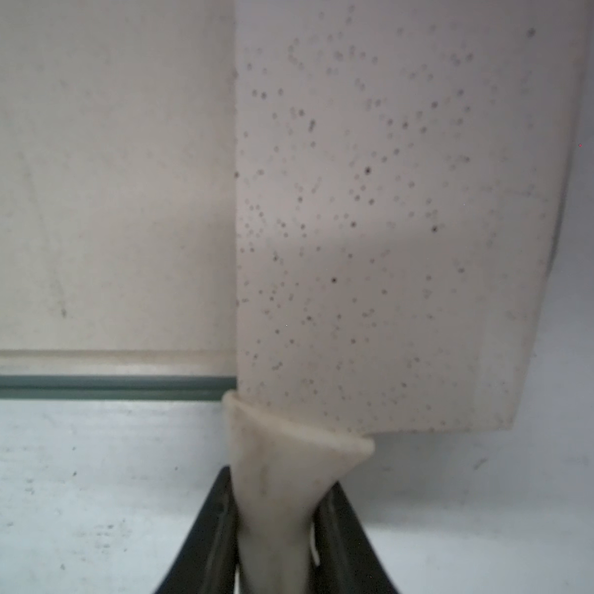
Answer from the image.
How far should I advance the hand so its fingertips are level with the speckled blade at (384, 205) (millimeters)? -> 11
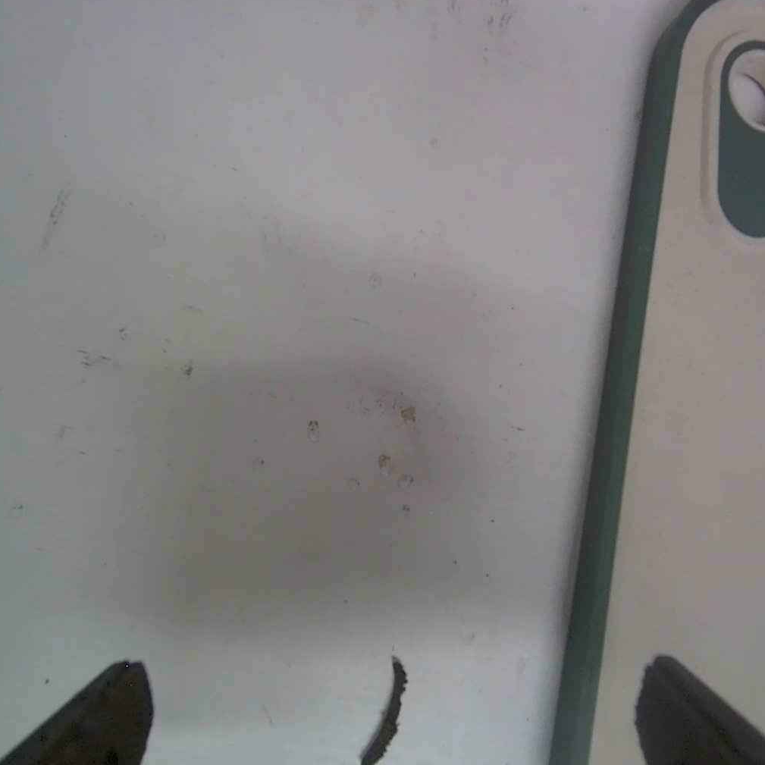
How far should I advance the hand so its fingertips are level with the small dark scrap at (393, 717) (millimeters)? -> 22
